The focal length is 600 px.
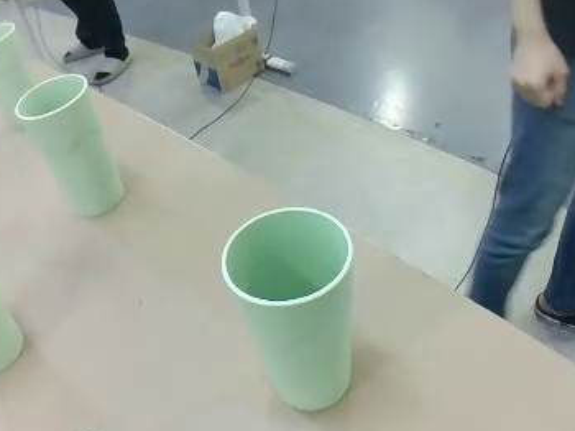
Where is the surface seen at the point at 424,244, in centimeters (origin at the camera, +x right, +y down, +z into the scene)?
(42.6, 8.4, 180.3)

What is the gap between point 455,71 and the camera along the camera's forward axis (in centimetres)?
249.5

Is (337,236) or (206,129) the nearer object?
(337,236)

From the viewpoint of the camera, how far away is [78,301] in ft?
2.013

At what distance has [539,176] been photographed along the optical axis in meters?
1.029

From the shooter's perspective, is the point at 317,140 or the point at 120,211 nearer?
the point at 120,211

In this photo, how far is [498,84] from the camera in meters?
2.392

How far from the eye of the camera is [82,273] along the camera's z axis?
64.3 centimetres

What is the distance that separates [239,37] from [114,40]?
2.788 ft

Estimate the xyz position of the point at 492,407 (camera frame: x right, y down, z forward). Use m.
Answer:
(0.174, 0.155, 0.457)

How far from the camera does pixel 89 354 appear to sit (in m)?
0.557

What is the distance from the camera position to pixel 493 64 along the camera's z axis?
8.227 feet

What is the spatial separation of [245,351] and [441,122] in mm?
1884

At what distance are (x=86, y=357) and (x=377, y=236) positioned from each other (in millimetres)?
1387

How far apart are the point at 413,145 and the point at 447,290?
5.490 ft

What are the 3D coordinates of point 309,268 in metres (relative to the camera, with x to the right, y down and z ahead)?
(0.017, 0.040, 0.448)

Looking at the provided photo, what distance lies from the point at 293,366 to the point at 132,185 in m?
0.411

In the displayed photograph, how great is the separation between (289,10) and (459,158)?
1.548 metres

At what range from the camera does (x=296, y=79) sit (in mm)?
2607

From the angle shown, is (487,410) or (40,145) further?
(40,145)

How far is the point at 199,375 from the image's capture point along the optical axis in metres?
0.522

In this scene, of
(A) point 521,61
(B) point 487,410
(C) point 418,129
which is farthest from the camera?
(C) point 418,129

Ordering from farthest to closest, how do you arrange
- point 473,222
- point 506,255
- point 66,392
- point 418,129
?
point 418,129 → point 473,222 → point 506,255 → point 66,392
